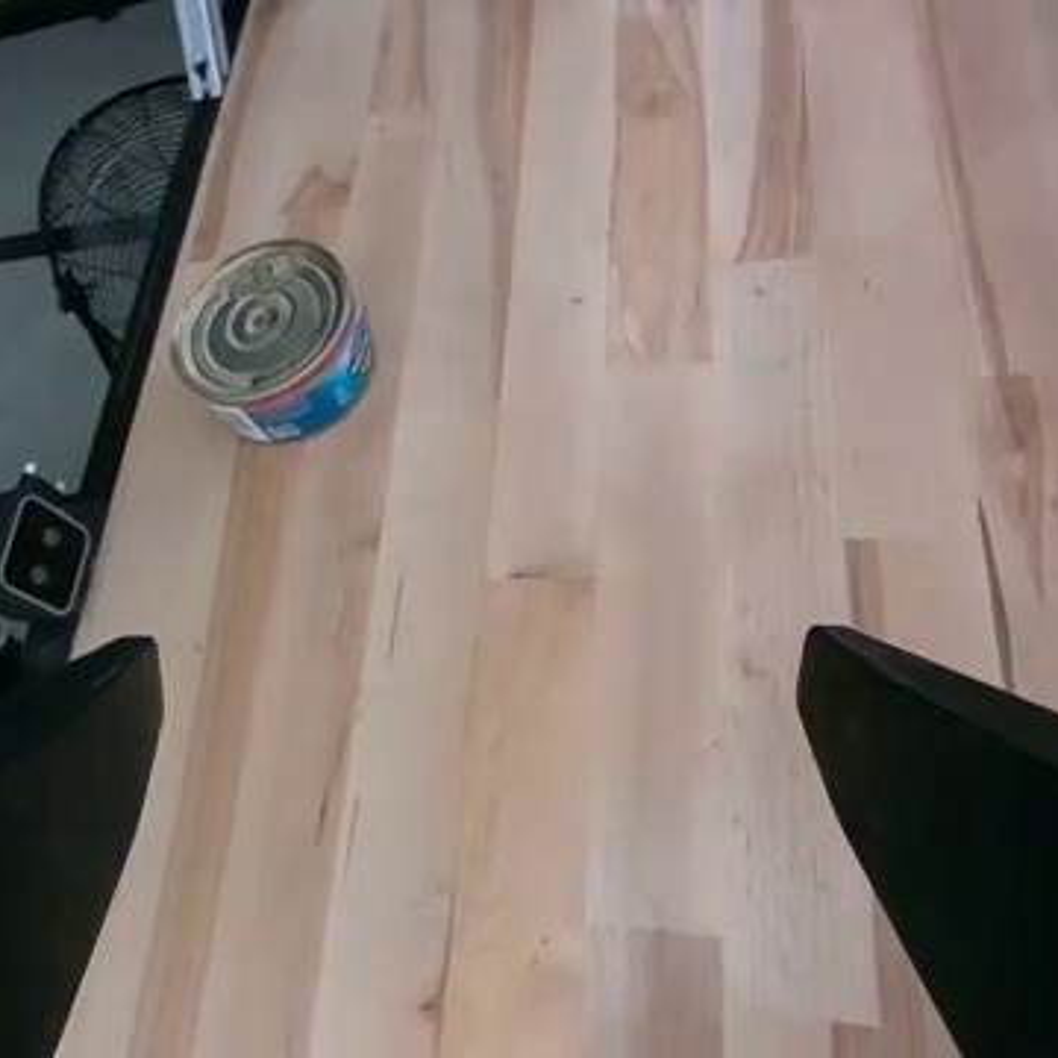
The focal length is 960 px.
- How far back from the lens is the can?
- I'd estimate 41.4 cm.
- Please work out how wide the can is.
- About 9.1 cm, judging by the image.
